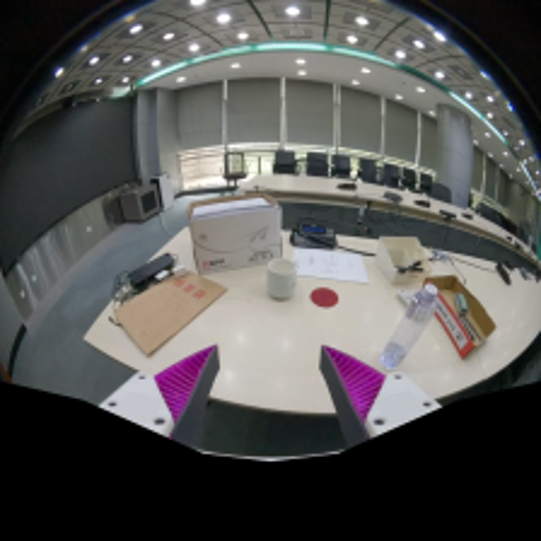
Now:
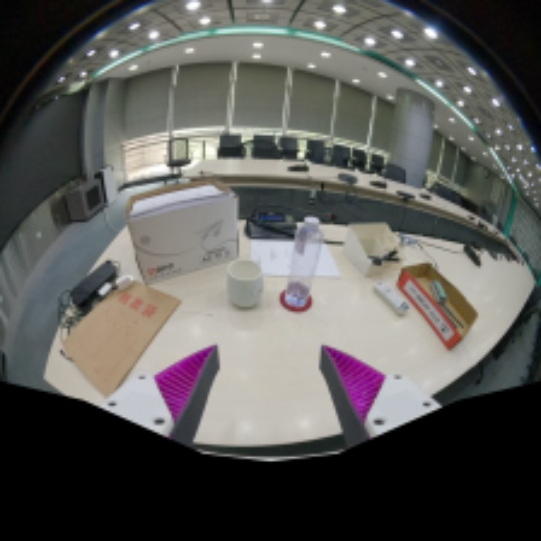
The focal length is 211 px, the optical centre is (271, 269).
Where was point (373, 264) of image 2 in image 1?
[397, 273]
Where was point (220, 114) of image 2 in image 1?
[274, 130]
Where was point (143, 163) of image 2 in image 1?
[199, 173]
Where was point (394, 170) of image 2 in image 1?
[440, 189]
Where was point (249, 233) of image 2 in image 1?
[294, 241]
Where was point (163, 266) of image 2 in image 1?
[215, 261]
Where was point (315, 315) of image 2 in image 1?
[340, 312]
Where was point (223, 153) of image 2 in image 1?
[278, 169]
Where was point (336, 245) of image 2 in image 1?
[369, 256]
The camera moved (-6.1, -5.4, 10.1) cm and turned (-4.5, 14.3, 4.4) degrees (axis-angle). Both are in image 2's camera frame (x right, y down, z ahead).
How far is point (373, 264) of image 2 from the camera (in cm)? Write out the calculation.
In image 1: (397, 273)
Lens distortion: too large to triangulate
Depth ≈ 64.8 cm
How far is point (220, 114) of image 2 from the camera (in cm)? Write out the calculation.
In image 1: (274, 130)
Lens distortion: too large to triangulate
Depth ≈ 380.7 cm
